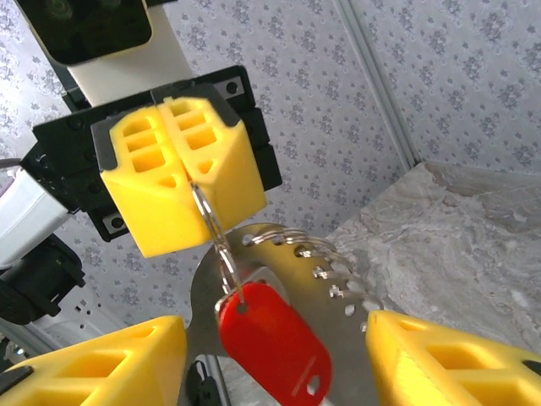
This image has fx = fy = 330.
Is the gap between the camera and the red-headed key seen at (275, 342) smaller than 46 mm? no
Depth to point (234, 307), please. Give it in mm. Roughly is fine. 89 mm
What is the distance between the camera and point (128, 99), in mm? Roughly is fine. 154 mm
